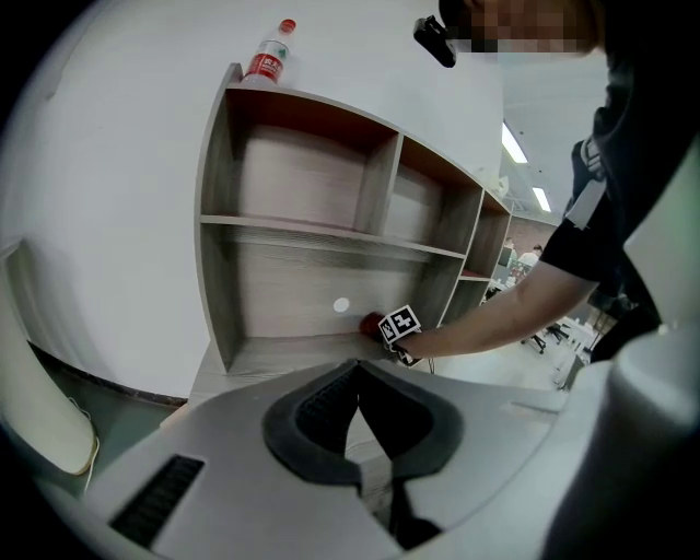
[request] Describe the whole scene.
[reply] A grey wood-grain shelving unit stands against a white wall, with a bottle on top of it and a person in dark clothing reaching into a lower compartment from the right. Black gripper jaws are in the foreground, and an office-like room with ceiling lights is visible in the background on the right.
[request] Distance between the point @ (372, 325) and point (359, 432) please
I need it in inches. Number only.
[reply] 12.2
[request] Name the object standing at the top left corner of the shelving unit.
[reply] It is a clear plastic bottle with a red cap and a red and white label.
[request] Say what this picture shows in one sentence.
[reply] A wide-angle view from a gripper shows a person reaching into a mostly empty wood-grain shelf beside a white wall.
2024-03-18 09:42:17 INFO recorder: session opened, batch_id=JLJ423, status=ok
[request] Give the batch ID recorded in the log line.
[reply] The batch ID is JLJ423.
